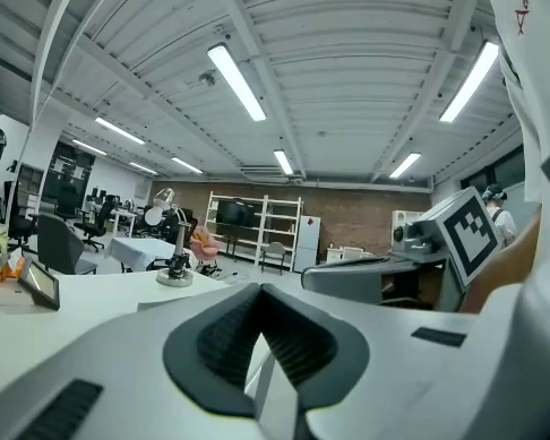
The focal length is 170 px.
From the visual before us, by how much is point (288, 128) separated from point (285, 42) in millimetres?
1367

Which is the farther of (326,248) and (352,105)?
(326,248)

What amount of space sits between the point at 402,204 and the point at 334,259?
2.619 metres

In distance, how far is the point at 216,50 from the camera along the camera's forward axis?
103.7 centimetres

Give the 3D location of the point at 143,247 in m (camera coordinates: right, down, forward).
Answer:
(-1.217, 0.287, 1.336)

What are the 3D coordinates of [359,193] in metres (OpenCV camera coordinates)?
(2.461, -0.712, 4.709)

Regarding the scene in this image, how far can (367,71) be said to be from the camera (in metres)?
1.430

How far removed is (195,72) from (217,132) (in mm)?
1641

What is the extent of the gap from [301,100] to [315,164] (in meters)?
2.347

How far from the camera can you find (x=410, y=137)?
2465mm

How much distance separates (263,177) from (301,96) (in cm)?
300.4

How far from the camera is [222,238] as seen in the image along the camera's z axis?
4.728m

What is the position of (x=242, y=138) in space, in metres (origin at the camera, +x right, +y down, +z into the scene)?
(-0.689, -1.770, 3.392)

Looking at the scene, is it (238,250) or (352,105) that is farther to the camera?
(238,250)

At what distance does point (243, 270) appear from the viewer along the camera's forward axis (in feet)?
12.385

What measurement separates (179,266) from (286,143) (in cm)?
338.1

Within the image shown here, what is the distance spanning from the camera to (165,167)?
472.5cm

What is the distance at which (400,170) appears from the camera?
311.7 cm

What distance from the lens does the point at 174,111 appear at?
92.80 inches

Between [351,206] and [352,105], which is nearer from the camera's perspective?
[352,105]

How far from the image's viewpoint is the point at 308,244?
4.433m
